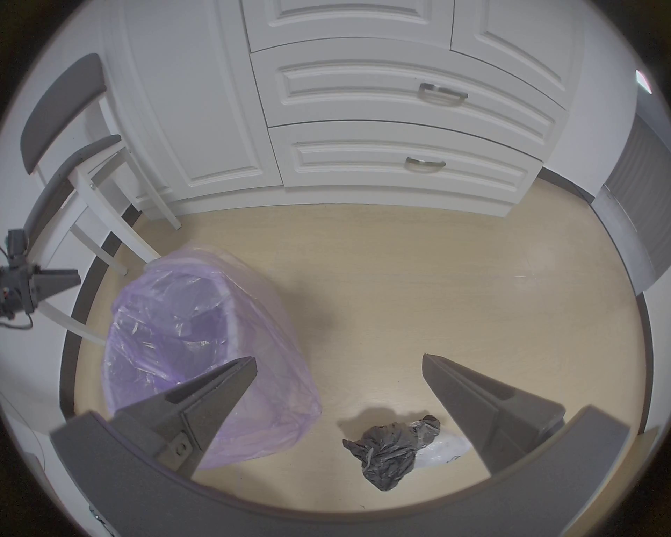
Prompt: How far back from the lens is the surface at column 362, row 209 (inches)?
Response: 21.8 inches.

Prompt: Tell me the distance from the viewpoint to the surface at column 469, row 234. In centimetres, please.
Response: 48.4 centimetres.

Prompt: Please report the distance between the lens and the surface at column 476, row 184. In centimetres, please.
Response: 42.5 centimetres.

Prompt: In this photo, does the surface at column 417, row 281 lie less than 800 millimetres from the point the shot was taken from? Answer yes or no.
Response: Yes.

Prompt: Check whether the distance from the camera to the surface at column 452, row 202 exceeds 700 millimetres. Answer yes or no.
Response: No.

